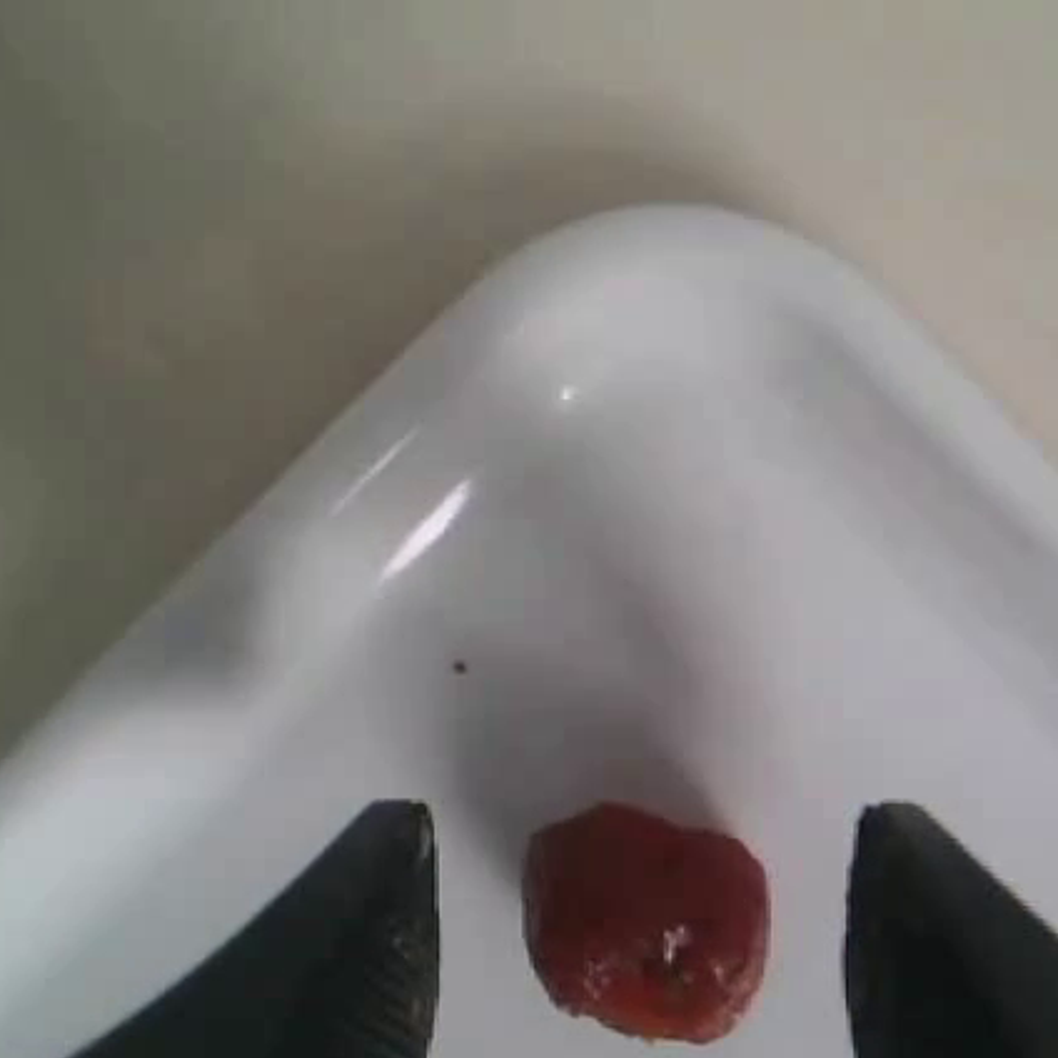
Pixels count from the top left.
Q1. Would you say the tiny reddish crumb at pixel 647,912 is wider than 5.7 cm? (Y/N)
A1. N.

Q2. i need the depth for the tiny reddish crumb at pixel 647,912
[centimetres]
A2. 12.7 cm.

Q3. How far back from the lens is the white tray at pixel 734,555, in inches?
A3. 5.6 in.

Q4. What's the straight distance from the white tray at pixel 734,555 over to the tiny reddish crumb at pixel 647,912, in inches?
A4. 1.6 in.

